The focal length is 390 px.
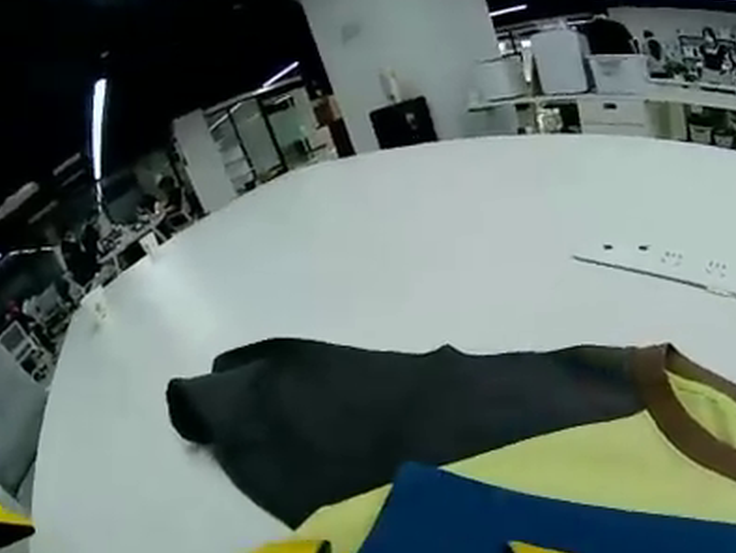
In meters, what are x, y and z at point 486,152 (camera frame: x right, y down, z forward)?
(0.253, -0.286, 0.824)

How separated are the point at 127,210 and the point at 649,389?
611.0 cm

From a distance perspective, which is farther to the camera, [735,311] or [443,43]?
[443,43]

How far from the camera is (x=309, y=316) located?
0.384m

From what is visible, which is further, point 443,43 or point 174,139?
point 174,139

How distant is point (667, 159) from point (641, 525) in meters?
0.639

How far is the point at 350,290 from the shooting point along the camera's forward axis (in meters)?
0.405

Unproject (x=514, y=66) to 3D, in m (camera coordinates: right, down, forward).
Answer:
(0.826, -1.331, 2.051)

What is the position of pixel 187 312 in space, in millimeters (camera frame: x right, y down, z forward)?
(-274, 44, 554)

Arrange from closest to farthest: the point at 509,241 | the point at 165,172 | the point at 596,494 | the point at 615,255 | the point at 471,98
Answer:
the point at 596,494 → the point at 615,255 → the point at 509,241 → the point at 471,98 → the point at 165,172

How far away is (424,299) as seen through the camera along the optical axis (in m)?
0.337

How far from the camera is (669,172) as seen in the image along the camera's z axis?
0.451m

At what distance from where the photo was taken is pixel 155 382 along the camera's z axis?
15.53 inches

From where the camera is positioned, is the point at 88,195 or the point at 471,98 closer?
the point at 471,98

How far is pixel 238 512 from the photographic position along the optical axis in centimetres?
19.6

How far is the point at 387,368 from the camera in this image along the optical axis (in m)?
0.265

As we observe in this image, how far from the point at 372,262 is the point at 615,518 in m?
0.365

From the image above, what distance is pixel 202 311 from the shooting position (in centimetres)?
52.8

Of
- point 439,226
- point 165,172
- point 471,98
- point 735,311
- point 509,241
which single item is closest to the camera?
point 735,311

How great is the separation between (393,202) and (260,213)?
1.671ft

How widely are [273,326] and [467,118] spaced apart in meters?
2.555

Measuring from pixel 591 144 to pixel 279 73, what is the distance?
5874 mm

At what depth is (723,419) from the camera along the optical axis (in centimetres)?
12.7
